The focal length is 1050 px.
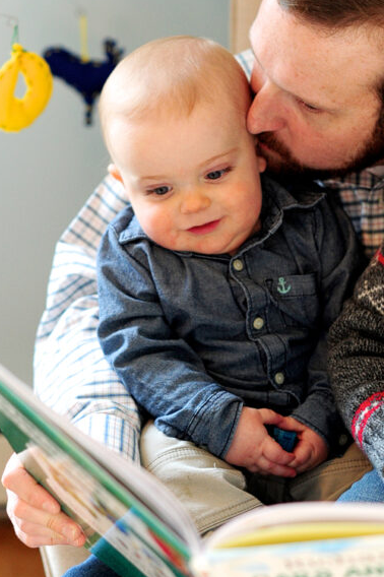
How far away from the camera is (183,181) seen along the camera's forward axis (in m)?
1.21

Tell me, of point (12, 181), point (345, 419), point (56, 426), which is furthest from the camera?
point (12, 181)

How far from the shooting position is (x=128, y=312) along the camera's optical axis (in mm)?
1246

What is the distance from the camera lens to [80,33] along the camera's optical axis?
1840 millimetres

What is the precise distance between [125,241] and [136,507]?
60cm

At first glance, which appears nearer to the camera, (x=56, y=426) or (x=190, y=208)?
(x=56, y=426)

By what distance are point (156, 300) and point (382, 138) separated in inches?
13.3

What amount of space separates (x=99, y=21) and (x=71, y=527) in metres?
1.05

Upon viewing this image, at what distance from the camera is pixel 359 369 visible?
1183 mm

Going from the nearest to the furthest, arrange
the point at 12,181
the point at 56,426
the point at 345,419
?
the point at 56,426, the point at 345,419, the point at 12,181

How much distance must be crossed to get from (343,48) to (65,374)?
0.51 meters

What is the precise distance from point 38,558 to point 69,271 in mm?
873

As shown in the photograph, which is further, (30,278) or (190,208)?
(30,278)

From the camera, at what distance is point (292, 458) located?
1.21 meters

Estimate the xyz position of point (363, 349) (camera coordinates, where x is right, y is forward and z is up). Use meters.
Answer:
(0.19, 1.20, -0.07)

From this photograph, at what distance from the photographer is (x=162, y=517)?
2.38ft

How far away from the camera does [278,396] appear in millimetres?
1284

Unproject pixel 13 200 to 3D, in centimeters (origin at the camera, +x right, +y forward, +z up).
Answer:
(-33, 195, 16)

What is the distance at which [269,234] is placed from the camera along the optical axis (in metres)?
1.27

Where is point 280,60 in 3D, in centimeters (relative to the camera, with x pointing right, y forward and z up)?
(10, 121, 26)

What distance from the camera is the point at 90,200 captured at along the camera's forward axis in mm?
1433

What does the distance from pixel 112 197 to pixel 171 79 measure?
24cm
